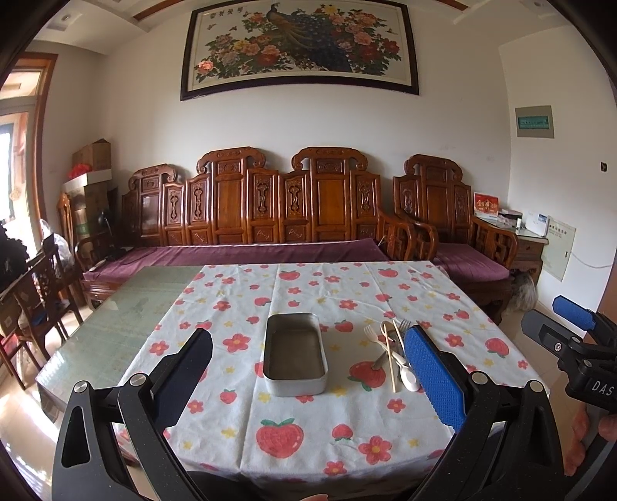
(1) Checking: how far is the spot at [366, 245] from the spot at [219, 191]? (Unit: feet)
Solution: 3.5 feet
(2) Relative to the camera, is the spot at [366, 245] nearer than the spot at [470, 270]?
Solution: No
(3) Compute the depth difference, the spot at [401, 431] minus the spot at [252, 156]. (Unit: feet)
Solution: -3.9 feet
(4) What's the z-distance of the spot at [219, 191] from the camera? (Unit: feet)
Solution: 5.1 feet
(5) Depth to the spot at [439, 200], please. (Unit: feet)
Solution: 5.1 feet
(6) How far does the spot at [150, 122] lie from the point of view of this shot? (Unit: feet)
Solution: 4.5 feet
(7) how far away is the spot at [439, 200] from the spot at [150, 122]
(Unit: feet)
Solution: 7.8 feet
